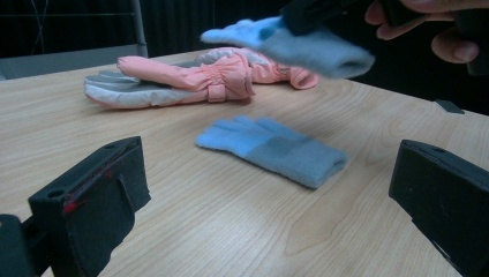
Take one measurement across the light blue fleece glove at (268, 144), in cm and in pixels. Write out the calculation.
Actual size ≈ 12.8 cm
Edge pixels: (214, 124), (337, 171)
Size in the image = √((337 − 214)² + (171 − 124)²) = 132 px
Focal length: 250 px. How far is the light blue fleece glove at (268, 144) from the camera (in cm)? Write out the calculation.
Depth = focal length × actual size / size in the image = 250 × 12.8 / 132 = 24.2 cm
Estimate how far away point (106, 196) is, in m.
0.069
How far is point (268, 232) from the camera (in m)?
0.161
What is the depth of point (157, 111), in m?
0.307
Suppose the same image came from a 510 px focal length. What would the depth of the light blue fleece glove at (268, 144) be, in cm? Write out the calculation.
Depth = focal length × actual size / size in the image = 510 × 12.8 / 132 = 49.5 cm
